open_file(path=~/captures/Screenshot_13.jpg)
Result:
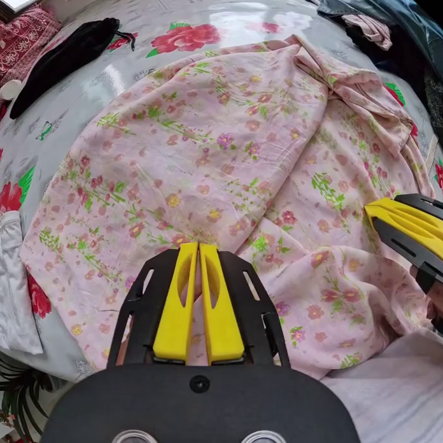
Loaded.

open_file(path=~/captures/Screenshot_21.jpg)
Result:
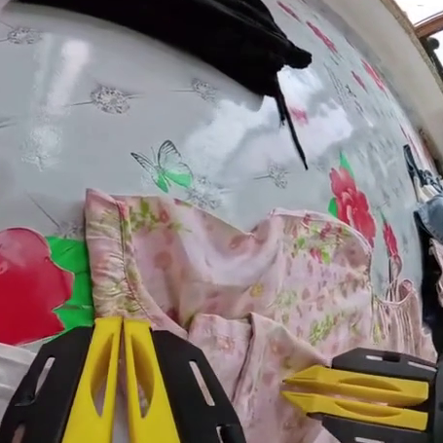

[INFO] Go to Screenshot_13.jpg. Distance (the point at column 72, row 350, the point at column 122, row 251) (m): 0.20
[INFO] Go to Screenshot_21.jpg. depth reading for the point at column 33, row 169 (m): 0.17
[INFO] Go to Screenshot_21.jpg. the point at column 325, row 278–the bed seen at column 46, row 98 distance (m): 0.35
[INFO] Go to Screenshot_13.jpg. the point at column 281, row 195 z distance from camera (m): 0.19
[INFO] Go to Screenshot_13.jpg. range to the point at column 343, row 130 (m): 0.20
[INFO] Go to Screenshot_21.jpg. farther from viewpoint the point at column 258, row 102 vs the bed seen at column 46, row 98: point at column 258, row 102
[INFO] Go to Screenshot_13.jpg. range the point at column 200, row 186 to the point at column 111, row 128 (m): 0.16
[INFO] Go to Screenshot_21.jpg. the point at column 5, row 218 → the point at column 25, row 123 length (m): 0.09
